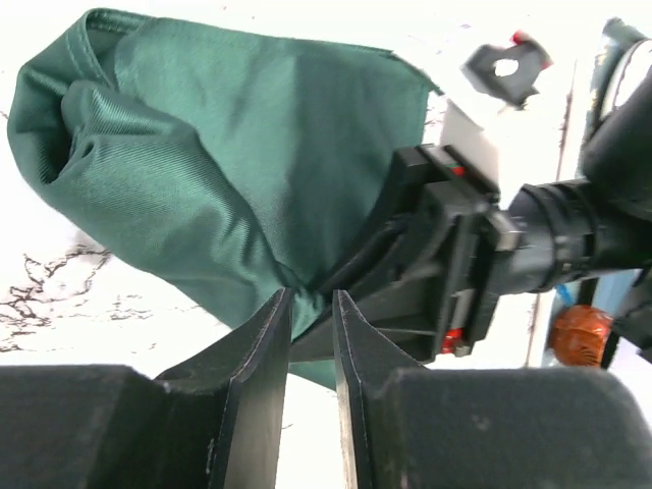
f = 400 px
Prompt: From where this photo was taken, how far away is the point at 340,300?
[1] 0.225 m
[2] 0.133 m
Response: 2

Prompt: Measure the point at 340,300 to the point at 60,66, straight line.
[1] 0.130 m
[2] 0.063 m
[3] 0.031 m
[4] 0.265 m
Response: 1

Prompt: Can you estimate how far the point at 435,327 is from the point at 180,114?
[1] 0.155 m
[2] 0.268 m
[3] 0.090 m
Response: 1

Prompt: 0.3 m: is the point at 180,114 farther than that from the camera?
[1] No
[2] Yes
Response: 1

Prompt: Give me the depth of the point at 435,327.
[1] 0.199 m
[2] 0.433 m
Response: 1

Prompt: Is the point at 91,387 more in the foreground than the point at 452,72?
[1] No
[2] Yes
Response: 2

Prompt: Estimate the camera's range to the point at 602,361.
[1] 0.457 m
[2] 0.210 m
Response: 1

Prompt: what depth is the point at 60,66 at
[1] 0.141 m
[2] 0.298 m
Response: 1

